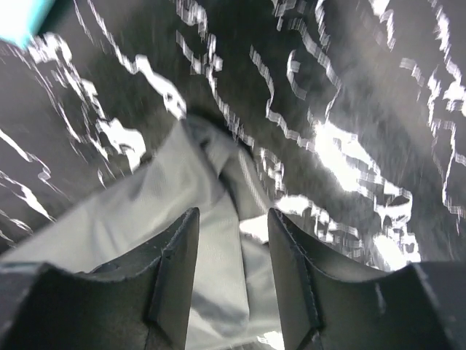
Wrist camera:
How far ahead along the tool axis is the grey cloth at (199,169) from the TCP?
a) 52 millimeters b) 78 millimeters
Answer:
a) 52 millimeters
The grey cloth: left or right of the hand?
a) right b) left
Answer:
b) left
